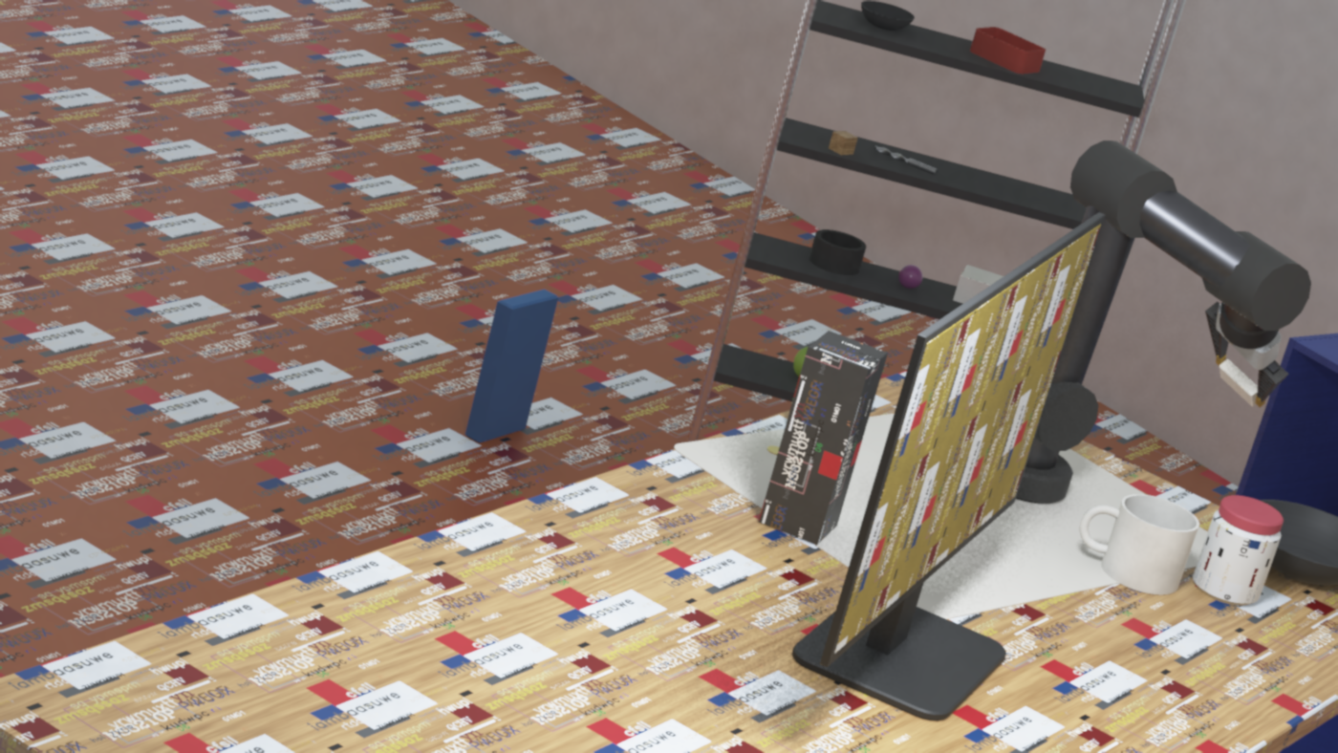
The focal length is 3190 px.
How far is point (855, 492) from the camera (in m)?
3.583
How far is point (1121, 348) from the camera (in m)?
6.706
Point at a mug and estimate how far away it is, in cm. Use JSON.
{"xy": [1145, 543], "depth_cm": 350.4}
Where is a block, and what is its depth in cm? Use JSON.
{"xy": [1239, 381], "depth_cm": 382.2}
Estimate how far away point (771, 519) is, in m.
3.433
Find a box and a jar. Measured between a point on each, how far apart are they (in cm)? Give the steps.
Box: pixel (822, 437), depth ≈ 338.6 cm
Jar: pixel (1239, 550), depth ≈ 352.5 cm
Gap in the image plane ≈ 48.5 cm
Depth gap = 352.5 - 338.6 = 13.9 cm
Straight-line distance = √(gap in the image plane² + depth gap²) = √(48.5² + 13.9²) = 50.5 cm
